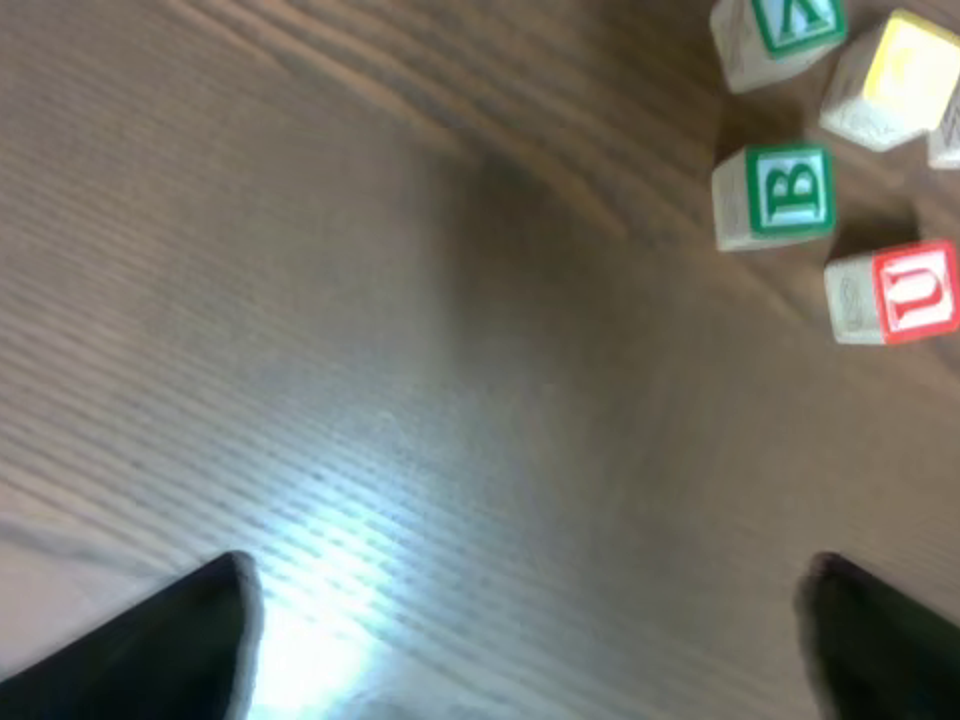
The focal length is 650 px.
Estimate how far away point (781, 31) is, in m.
0.214
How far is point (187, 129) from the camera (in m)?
0.228
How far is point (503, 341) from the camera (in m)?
0.241
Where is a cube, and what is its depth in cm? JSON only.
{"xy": [895, 77], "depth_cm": 21.8}
